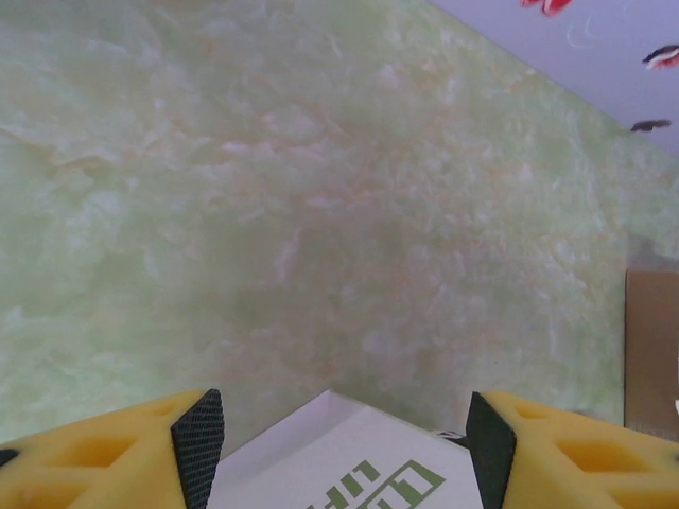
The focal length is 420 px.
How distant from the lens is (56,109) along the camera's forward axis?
231 millimetres

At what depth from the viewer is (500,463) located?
7.5cm

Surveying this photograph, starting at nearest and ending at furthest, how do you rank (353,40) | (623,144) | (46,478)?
(46,478)
(353,40)
(623,144)

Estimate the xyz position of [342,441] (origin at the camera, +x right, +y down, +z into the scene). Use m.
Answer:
(0.001, 0.106, 0.234)

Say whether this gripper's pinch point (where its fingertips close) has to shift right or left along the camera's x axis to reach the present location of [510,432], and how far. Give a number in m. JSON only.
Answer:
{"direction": "right", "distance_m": 0.028}

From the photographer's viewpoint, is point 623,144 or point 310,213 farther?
point 623,144

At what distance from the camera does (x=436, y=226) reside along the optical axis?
36.6 cm

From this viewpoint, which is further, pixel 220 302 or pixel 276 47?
pixel 276 47

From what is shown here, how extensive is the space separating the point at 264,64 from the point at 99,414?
249 mm

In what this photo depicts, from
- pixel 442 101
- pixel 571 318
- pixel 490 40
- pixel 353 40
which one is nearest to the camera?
pixel 353 40

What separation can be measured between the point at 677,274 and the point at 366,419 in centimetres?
44.1

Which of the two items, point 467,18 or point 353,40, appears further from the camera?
point 467,18

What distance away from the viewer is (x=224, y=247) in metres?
0.274

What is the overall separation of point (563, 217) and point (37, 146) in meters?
0.475

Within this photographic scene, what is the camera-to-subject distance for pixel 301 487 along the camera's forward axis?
20.9 centimetres

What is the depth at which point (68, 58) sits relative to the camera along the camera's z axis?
23.5cm

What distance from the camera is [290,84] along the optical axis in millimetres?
302

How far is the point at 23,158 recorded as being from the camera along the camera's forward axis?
0.223 metres

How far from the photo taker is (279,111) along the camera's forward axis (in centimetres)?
29.7

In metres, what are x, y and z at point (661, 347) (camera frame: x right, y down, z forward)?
(0.370, 0.107, 0.474)

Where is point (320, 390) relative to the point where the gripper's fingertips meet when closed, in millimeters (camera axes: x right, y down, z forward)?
(-15, 70, 208)

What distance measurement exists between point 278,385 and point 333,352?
47 millimetres

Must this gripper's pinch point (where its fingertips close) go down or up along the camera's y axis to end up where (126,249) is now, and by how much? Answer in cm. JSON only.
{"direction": "up", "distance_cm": 3.2}

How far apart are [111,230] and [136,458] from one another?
0.213 meters

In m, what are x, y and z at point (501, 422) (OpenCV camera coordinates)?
(0.029, 0.030, 0.073)

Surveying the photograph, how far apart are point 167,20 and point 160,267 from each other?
0.157 m

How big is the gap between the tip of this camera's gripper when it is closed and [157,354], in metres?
0.194
